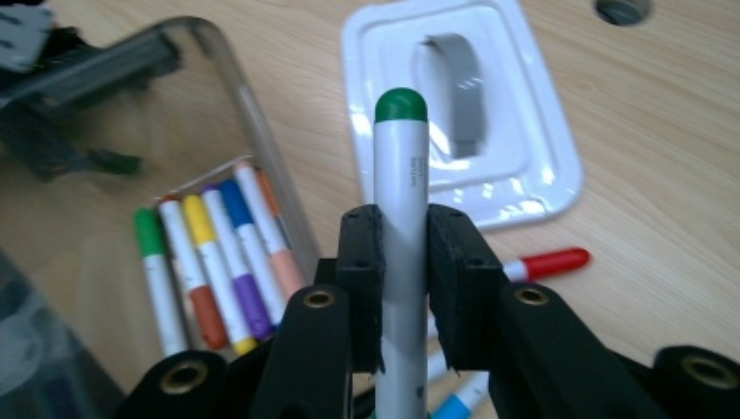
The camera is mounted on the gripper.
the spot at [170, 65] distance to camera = 9.6 inches
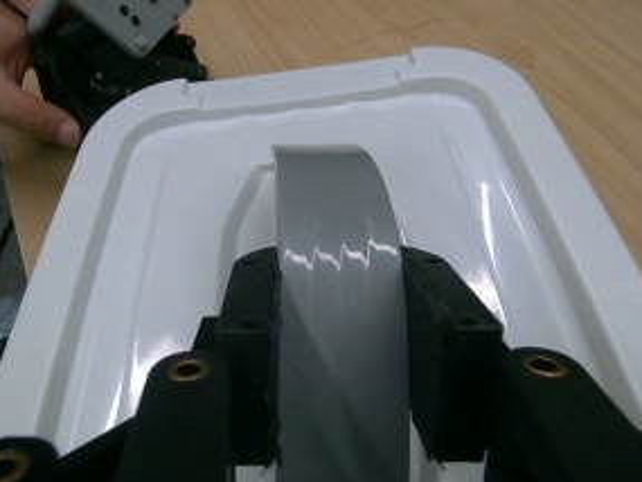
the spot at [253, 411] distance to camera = 2.8 inches
